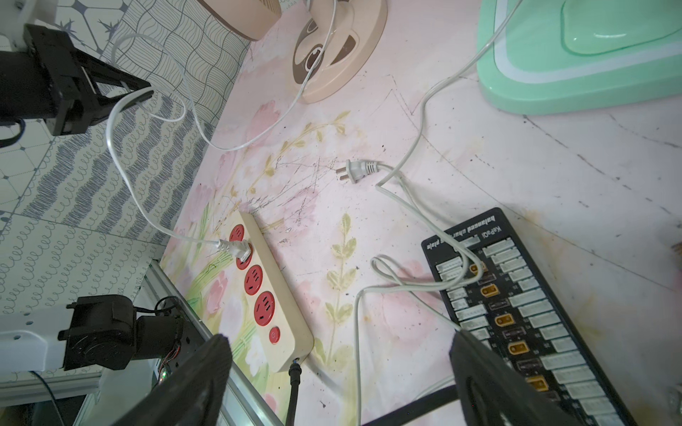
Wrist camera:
Relative to the black connector board @ (x=508, y=308), which way is the power strip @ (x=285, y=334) in the photo: right or left?
Answer:
left
If the goal is clearance from the small white plug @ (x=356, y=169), is the correct sideways move for the gripper right or left?
Answer:
left
which way does the power strip move in the image to get to the small white plug, up or down?
Answer:
up
Thinking about the black connector board @ (x=508, y=308), would the small white plug need to go farther away from the camera or closer to the camera to end up in the same spot?
Answer:
closer
Starting from the small white plug, which way in the image do you go to reach the black connector board @ (x=508, y=308): up or down?
Answer:
down
